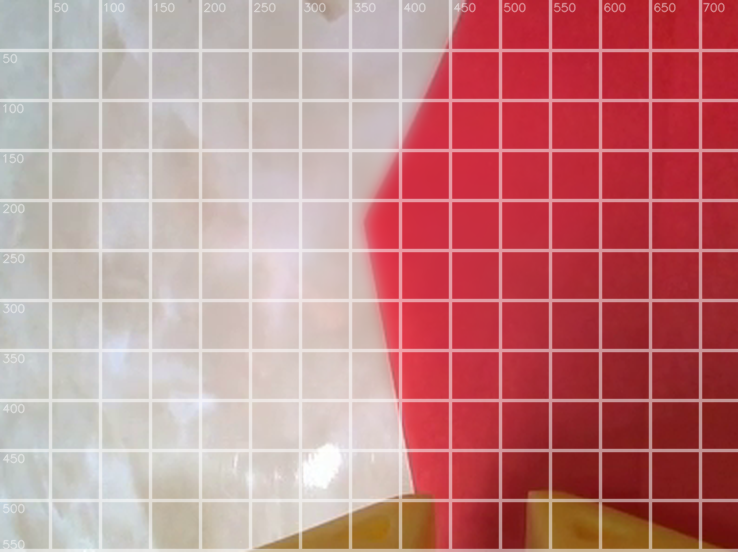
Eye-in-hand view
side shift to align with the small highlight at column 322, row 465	Left by 26 mm
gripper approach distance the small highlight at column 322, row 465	23 mm
